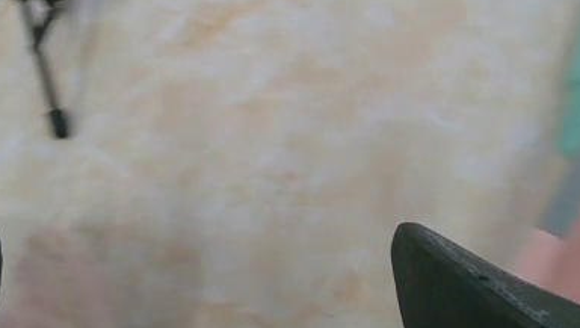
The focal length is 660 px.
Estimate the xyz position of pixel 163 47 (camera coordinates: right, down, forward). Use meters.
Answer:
(-0.092, -0.084, 0.462)

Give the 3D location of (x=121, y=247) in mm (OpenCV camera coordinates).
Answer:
(-111, 54, 421)

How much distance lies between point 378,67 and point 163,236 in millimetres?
171

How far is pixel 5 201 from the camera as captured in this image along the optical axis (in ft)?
1.517

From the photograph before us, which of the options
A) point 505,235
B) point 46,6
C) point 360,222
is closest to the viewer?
point 505,235

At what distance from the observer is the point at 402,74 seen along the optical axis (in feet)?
1.315

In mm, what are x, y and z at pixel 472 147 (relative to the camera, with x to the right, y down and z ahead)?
(99, -9, 375)

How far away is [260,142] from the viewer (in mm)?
414

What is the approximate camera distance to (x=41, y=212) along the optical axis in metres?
0.449

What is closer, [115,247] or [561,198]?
[561,198]

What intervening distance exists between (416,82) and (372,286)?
4.83 inches

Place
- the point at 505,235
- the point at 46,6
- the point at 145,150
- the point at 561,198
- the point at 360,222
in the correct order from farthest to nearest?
the point at 46,6
the point at 145,150
the point at 360,222
the point at 505,235
the point at 561,198

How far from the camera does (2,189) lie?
466 millimetres

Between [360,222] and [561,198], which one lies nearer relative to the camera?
[561,198]

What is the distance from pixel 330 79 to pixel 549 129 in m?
0.128

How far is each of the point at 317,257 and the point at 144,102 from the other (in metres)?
0.169

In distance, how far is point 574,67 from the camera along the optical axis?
347 millimetres

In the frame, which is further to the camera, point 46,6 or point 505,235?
point 46,6

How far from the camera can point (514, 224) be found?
1.166ft

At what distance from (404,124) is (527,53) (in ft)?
0.256

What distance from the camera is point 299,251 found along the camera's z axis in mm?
385

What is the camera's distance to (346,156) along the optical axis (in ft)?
1.296

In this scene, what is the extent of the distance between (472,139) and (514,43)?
2.45 inches
